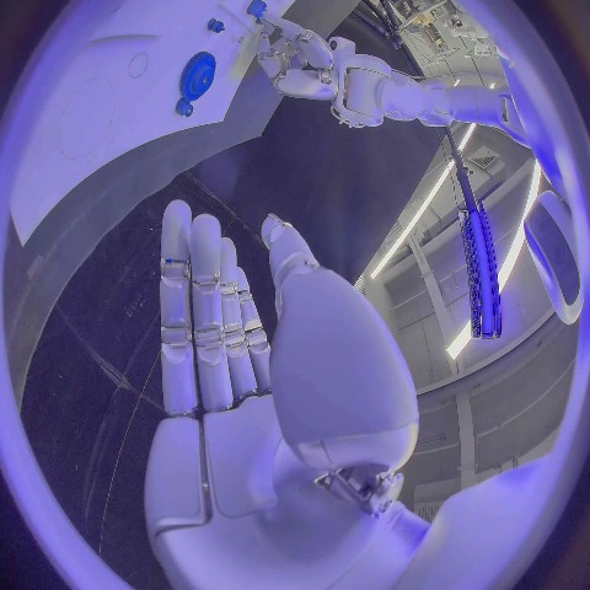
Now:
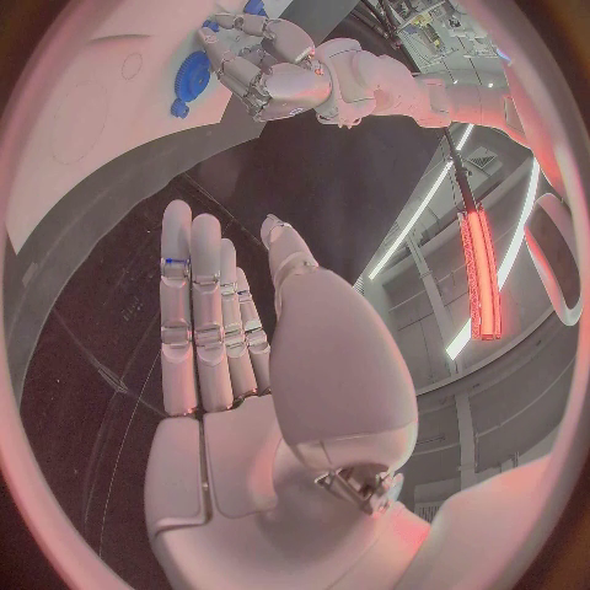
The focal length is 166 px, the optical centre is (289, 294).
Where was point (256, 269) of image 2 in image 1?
[256, 269]
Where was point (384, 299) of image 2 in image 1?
[385, 298]
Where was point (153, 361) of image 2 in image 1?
[154, 358]
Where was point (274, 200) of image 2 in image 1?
[275, 200]
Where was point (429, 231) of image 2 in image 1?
[431, 231]
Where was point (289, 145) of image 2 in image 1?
[291, 144]
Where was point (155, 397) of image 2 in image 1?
[157, 394]
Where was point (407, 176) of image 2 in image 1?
[408, 175]
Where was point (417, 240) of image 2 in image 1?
[418, 239]
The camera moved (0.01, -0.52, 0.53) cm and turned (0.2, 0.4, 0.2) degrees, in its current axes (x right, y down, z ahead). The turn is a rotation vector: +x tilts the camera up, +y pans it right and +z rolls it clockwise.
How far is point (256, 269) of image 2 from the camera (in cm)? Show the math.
In image 1: (256, 269)
Lens distortion: small
With the camera's turn undone = (256, 269) rotated by (-0.2, -0.4, -0.2) degrees = (255, 270)
Shift in x = 255 - 256 = -1 px, too small to triangulate
Estimated depth: about 93.3 cm
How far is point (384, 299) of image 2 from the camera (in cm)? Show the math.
In image 1: (385, 298)
Lens distortion: too large to triangulate
Estimated depth: about 256.3 cm
